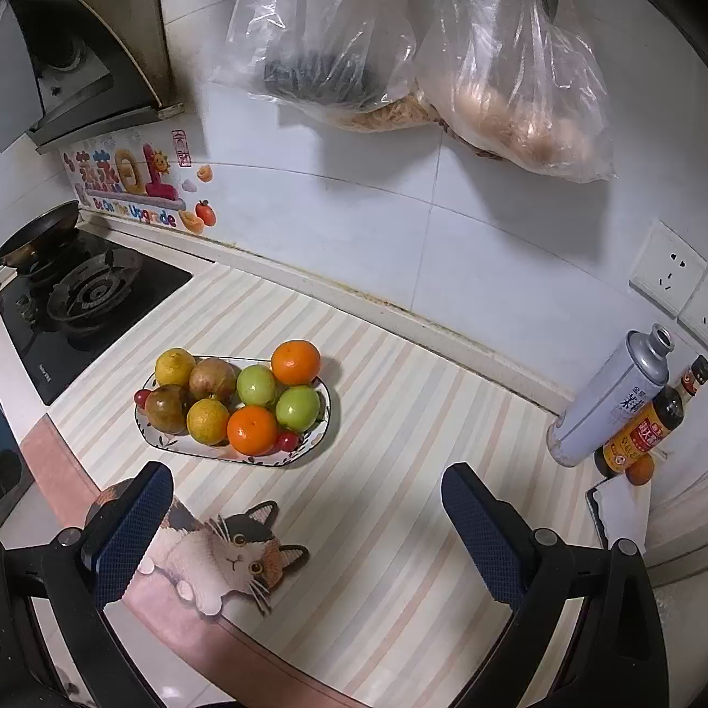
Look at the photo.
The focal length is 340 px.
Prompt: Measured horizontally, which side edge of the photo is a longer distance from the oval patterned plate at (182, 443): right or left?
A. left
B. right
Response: B. right

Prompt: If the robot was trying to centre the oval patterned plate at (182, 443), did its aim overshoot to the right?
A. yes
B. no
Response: A. yes

